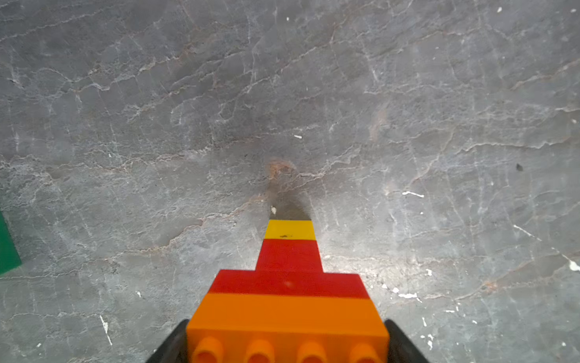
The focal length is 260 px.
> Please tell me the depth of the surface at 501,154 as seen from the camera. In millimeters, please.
about 185 mm
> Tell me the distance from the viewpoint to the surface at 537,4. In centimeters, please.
about 17.0 cm
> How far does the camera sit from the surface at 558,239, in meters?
about 0.194 m
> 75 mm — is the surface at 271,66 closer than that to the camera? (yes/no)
no
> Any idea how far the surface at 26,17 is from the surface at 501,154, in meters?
about 0.336 m
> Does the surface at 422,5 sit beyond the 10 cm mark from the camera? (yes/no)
yes
